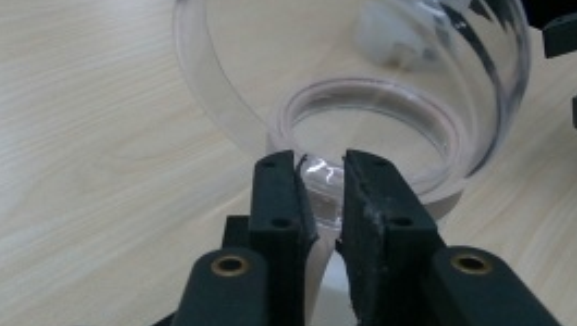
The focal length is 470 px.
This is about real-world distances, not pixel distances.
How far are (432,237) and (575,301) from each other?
0.215 m

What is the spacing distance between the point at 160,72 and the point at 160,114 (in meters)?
0.055

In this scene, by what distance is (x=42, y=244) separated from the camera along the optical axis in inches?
9.42

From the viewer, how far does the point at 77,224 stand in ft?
0.822

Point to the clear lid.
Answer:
(345, 35)

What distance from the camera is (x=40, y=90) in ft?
1.102

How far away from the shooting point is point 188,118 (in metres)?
0.327

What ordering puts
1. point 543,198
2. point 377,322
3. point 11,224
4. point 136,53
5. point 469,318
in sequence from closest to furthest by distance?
point 469,318, point 377,322, point 11,224, point 543,198, point 136,53

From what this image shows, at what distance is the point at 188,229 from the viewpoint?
0.839 ft

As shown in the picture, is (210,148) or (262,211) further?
(210,148)

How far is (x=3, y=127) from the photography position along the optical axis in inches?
11.94

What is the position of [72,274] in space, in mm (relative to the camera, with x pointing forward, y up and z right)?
(228, -54, -105)

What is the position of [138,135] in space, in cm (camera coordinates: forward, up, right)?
(30.8, 1.8, -9.9)

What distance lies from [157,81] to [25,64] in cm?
10.5

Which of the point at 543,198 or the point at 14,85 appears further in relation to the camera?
the point at 14,85

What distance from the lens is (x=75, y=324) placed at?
21.0 cm

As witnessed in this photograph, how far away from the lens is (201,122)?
1.065ft

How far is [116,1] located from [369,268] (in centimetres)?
45.0
